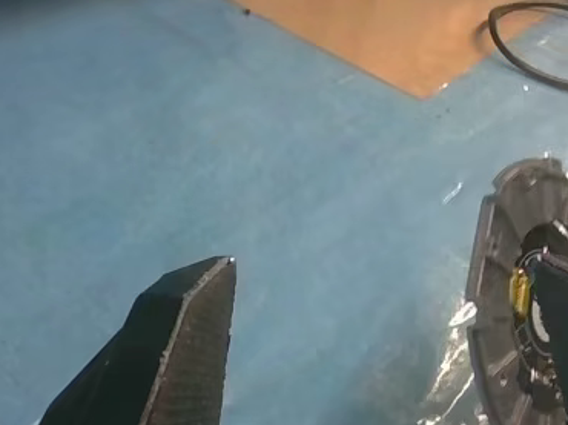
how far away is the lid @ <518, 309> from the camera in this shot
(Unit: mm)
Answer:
170
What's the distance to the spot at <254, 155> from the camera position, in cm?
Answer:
31.4
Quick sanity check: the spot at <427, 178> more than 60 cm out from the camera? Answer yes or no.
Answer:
no
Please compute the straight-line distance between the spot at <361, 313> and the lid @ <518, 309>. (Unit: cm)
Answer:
8.2
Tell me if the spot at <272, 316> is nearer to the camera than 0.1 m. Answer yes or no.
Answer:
no
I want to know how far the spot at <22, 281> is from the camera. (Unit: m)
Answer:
0.229
